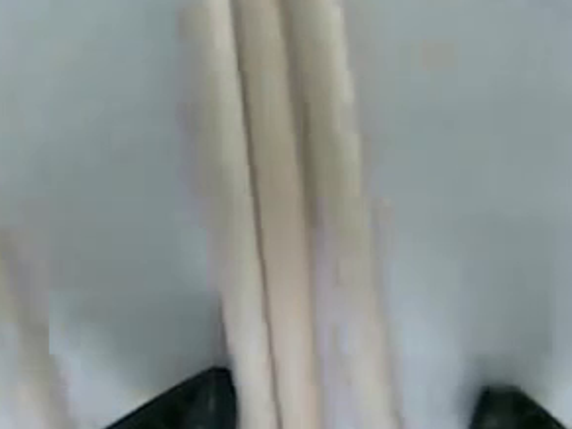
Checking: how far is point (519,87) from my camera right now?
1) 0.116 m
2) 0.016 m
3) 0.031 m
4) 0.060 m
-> 1
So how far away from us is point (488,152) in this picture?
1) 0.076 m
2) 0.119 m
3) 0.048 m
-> 2
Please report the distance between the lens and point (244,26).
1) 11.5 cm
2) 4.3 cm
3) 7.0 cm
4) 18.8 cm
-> 1
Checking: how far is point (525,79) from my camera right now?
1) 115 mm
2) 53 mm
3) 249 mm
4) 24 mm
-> 1
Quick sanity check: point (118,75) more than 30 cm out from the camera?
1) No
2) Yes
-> 1
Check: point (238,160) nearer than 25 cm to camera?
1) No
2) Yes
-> 2
